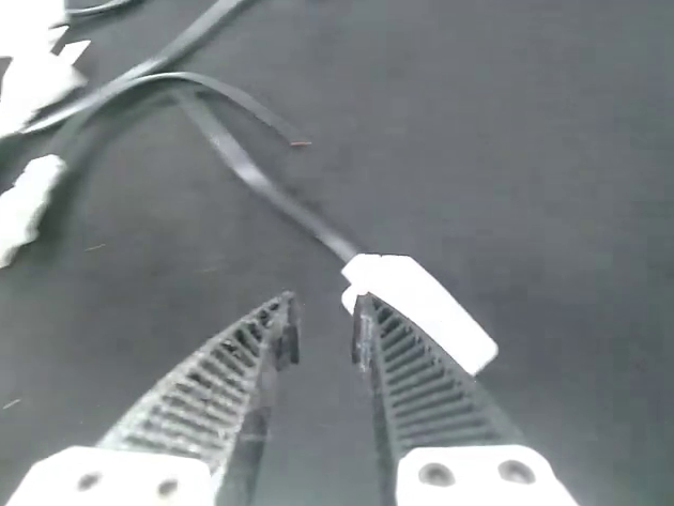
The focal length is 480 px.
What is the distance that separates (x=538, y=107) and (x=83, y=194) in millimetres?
199

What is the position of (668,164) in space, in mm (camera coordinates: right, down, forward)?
(134, -36, 198)

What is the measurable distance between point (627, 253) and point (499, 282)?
52 millimetres

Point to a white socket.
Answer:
(419,301)

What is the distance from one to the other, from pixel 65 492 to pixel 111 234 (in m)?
0.157

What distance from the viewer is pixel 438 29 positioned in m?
0.212

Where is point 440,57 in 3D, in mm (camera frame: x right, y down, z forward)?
(45, -85, 211)

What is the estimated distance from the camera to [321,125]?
0.210m

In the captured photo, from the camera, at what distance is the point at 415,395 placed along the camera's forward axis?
9.5cm

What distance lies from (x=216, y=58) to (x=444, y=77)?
0.333 ft

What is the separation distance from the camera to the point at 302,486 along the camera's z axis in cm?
19.2

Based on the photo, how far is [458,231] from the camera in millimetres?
201

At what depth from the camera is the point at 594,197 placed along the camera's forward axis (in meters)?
0.198

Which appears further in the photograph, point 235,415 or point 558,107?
point 558,107

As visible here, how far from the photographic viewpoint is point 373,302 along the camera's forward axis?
13.2 cm

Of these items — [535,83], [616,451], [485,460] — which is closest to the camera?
[485,460]

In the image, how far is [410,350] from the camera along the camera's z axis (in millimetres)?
109

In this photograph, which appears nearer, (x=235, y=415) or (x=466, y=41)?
(x=235, y=415)
